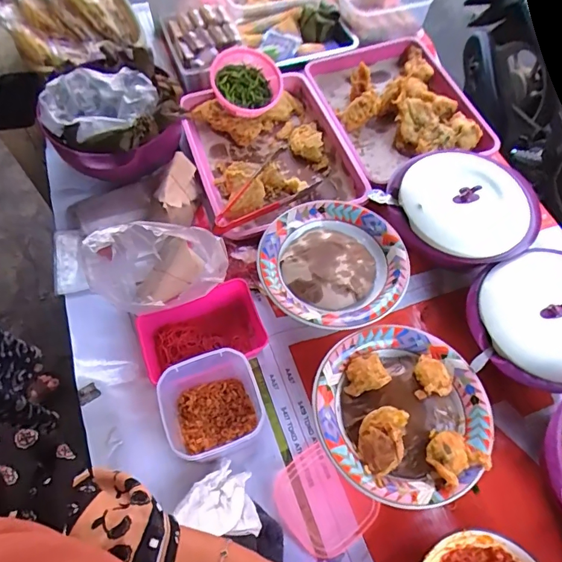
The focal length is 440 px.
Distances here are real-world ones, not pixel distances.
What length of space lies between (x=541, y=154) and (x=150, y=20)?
1.081m

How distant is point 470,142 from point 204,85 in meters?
0.531

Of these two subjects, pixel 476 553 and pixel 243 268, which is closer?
pixel 476 553

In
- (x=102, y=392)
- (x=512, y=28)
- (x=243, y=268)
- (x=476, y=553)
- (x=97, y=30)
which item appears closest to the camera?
(x=476, y=553)

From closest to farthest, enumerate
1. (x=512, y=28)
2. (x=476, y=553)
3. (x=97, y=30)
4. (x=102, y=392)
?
1. (x=476, y=553)
2. (x=102, y=392)
3. (x=97, y=30)
4. (x=512, y=28)

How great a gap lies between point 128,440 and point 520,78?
61.54 inches

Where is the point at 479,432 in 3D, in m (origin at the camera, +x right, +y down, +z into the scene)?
(0.245, 0.186, 0.540)

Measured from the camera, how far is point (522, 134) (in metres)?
1.377

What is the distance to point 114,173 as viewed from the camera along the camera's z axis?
2.401 ft

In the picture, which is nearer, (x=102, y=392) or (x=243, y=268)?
(x=102, y=392)

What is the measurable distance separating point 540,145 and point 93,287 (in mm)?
1331

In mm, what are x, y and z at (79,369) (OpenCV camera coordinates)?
(-286, 126, 622)

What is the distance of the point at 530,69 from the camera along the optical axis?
4.722 feet

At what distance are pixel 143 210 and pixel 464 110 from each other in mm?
628

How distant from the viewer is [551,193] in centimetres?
127.4

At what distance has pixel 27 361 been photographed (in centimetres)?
102.9

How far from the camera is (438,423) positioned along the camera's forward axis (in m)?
0.547

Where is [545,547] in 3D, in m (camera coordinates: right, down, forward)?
(0.329, 0.331, 0.544)

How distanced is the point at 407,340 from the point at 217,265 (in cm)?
27.6

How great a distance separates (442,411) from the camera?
55.6 centimetres

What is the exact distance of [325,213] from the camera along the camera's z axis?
0.695 m

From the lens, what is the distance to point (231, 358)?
0.586 m

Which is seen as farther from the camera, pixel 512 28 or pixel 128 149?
pixel 512 28
